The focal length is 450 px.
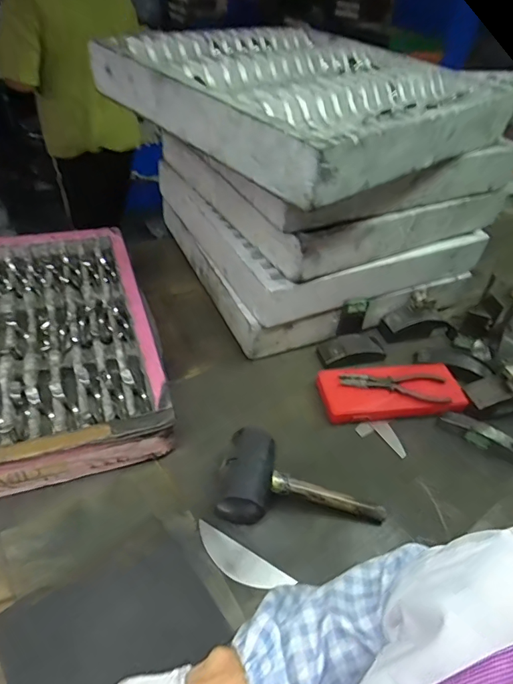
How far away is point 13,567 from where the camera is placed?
0.540 metres

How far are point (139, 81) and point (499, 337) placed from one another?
32.99 inches

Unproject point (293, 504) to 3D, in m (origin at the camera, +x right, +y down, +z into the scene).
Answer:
(0.052, 0.229, 0.639)

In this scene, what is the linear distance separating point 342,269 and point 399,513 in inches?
15.90

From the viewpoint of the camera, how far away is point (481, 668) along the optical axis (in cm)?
19.2

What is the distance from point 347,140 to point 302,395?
0.444 metres

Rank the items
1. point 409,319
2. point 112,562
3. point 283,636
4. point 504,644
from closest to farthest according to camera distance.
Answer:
point 504,644
point 283,636
point 112,562
point 409,319

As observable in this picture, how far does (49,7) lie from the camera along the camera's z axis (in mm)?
1299

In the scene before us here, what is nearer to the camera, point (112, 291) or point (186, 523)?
point (186, 523)

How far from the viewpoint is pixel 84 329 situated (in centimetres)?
82.8

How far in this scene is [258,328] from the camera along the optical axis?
80.2cm

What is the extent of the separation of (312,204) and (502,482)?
555mm

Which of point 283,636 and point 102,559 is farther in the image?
point 102,559

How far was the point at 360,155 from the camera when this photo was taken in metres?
0.547

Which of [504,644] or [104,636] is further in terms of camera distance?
[104,636]

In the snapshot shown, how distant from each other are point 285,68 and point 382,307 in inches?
20.07

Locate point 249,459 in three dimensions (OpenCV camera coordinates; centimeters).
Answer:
(-0.9, 16.0, 61.6)

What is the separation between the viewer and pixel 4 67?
1.399 m

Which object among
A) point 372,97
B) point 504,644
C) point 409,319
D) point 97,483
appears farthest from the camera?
point 409,319

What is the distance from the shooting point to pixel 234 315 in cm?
85.6

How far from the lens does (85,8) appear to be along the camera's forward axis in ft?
4.519

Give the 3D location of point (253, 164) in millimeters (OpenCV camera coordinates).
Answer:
(-3, -230, 570)

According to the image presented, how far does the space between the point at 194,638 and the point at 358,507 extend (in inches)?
10.37
